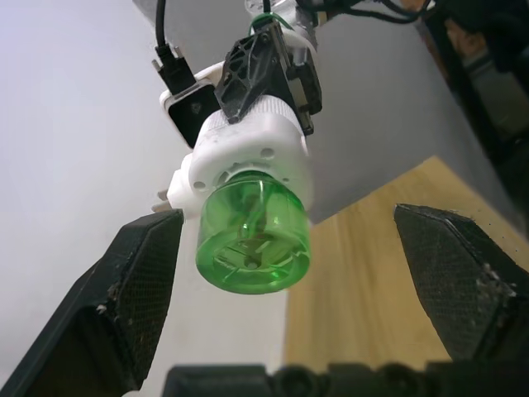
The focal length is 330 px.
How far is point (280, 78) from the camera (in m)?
0.183
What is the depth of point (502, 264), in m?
0.066
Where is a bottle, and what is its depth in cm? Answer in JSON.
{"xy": [252, 236], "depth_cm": 11.4}
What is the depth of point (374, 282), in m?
0.429
